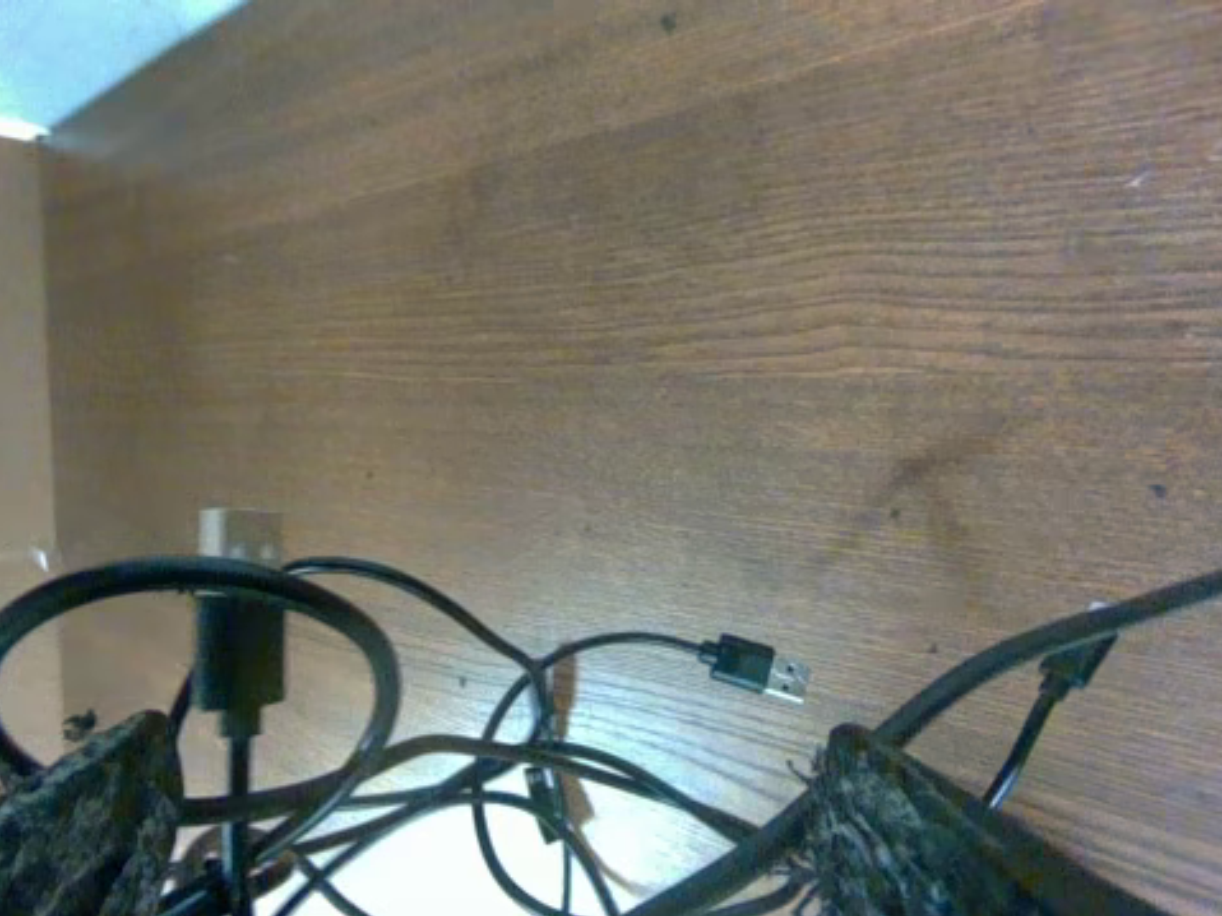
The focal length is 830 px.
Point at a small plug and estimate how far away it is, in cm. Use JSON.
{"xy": [743, 662], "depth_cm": 32.0}
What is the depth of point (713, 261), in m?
0.32
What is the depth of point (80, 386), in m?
0.78
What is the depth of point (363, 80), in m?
0.47
